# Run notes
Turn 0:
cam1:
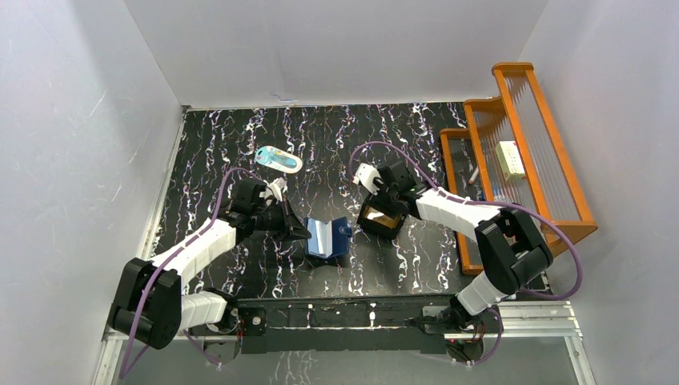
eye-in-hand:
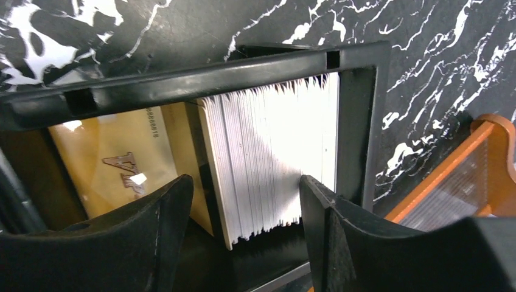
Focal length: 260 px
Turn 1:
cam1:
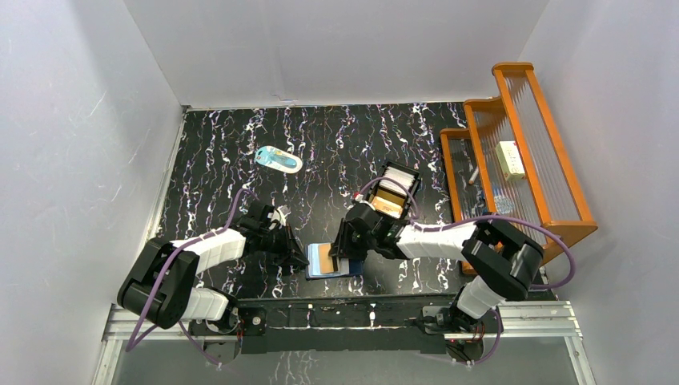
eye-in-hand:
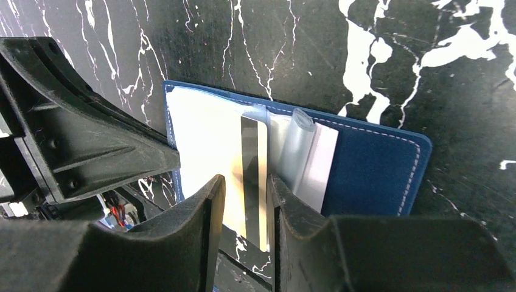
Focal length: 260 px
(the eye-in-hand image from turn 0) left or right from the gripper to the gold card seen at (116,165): Left.
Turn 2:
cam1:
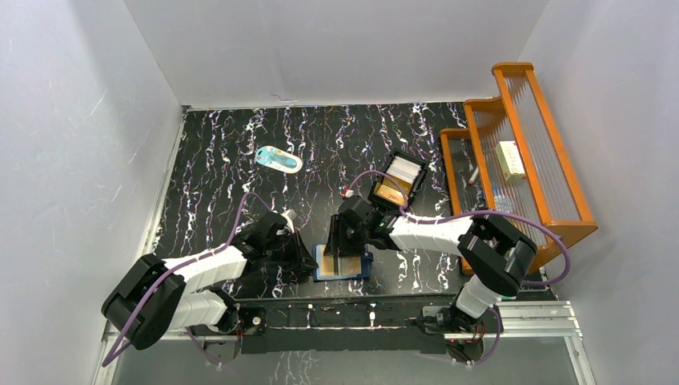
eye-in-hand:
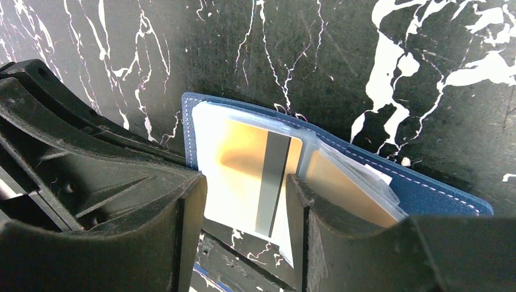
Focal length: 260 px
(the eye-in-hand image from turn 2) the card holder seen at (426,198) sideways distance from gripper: 83 mm right.
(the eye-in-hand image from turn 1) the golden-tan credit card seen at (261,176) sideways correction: 10 mm right.
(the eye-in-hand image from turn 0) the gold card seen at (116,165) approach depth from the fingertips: 6 mm.
